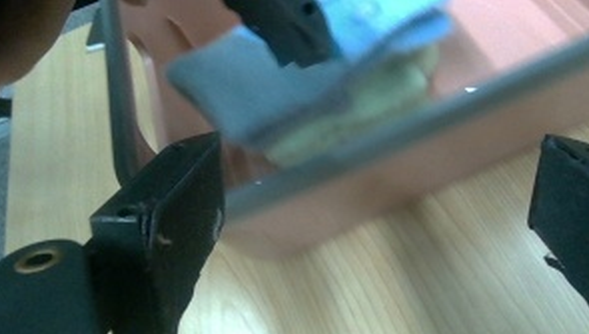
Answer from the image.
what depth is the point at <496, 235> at 205mm
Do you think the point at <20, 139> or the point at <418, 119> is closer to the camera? The point at <418, 119>
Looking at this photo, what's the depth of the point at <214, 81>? 195mm
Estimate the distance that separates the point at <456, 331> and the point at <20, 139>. 317mm
